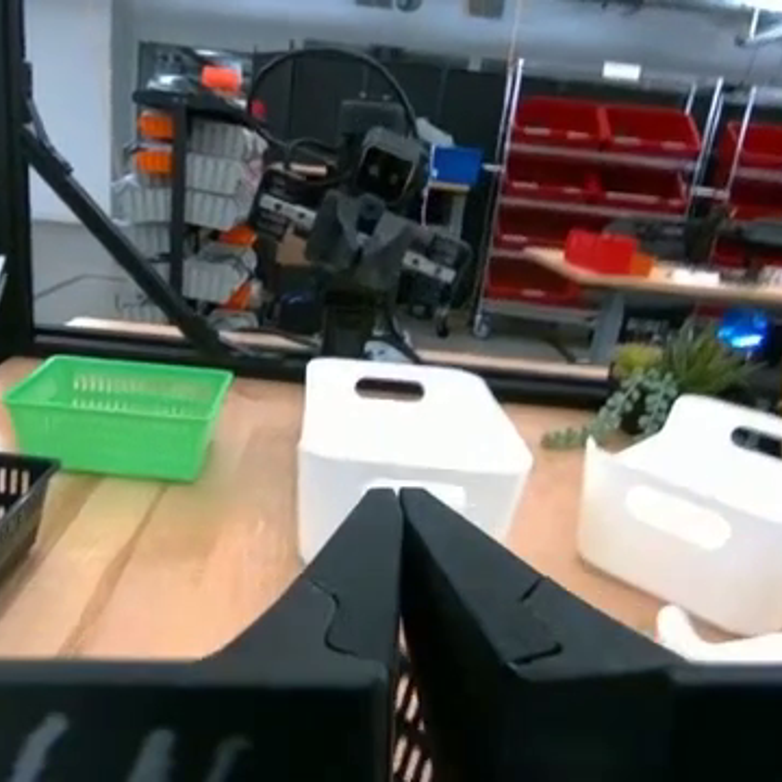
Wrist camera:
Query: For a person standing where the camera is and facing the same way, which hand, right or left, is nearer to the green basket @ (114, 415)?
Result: left
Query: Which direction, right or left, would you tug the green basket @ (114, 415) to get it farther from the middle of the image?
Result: left
